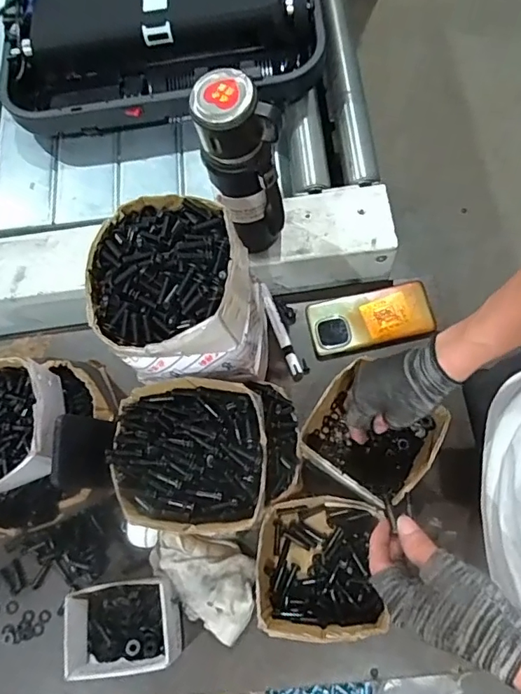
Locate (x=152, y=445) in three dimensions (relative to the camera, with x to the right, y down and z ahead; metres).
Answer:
(-0.112, 0.103, 0.518)

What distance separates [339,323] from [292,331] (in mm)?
66

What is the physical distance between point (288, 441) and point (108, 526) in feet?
0.871

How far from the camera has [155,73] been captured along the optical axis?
0.761m

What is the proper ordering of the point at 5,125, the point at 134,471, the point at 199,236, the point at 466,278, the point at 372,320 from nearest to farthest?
the point at 199,236, the point at 134,471, the point at 372,320, the point at 5,125, the point at 466,278

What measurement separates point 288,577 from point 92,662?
25.1 centimetres

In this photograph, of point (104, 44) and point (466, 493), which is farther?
point (104, 44)

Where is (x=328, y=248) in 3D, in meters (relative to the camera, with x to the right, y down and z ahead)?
(0.090, -0.131, 0.661)

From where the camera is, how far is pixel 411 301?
26.77 inches

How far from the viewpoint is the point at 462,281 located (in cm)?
142.3

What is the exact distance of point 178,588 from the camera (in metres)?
0.581

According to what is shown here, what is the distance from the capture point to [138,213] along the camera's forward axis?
505mm

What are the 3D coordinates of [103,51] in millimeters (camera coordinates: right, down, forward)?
(-235, -441, 744)

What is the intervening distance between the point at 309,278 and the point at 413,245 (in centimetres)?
79.8

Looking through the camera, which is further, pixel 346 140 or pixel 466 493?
pixel 346 140

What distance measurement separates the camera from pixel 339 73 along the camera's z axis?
2.452 feet

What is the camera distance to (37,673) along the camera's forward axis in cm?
60.4

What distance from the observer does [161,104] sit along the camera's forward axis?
70.9 centimetres

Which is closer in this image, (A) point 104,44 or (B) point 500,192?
(A) point 104,44

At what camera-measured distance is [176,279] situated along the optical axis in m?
0.464

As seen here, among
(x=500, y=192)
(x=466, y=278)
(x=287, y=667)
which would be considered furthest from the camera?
(x=500, y=192)

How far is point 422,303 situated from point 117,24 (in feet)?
1.935

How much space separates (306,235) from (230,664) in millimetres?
539
